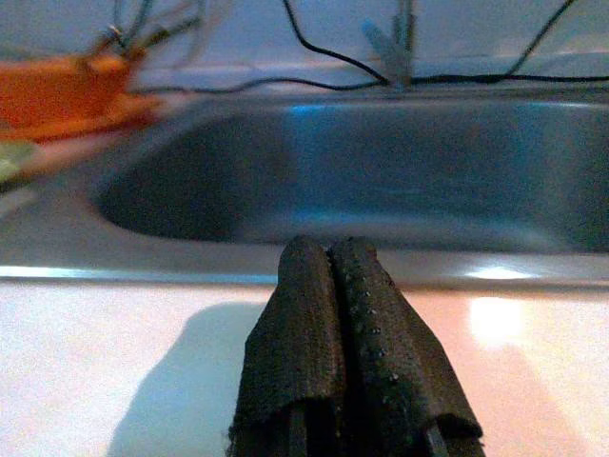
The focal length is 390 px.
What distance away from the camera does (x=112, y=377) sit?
100 millimetres

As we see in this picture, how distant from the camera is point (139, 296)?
0.129m

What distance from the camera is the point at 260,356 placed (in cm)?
6.5

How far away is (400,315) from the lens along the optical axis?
0.068 meters

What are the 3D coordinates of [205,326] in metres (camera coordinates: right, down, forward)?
(-0.029, 0.030, 0.115)

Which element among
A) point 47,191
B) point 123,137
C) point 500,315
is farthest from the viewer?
point 123,137

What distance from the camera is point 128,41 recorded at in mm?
520

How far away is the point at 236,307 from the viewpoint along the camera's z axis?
0.395ft

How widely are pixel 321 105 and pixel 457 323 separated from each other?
0.395 meters

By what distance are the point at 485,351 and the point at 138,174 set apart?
272 mm

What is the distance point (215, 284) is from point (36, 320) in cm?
5.7

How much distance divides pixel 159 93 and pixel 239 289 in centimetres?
50.2

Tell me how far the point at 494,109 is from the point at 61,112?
453 millimetres

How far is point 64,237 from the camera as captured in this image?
170 millimetres

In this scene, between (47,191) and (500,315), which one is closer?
(500,315)

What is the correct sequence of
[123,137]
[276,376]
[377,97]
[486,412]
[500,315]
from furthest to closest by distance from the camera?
[377,97], [123,137], [500,315], [486,412], [276,376]

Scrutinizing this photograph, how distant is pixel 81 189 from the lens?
0.746 ft

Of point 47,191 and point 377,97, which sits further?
point 377,97

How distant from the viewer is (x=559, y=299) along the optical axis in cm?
11.4

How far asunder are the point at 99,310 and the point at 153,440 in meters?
0.055

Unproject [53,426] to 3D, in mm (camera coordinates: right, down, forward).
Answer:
(-58, 47, 89)

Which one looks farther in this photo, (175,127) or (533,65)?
(533,65)

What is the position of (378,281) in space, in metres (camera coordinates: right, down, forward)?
(0.015, 0.011, 0.075)
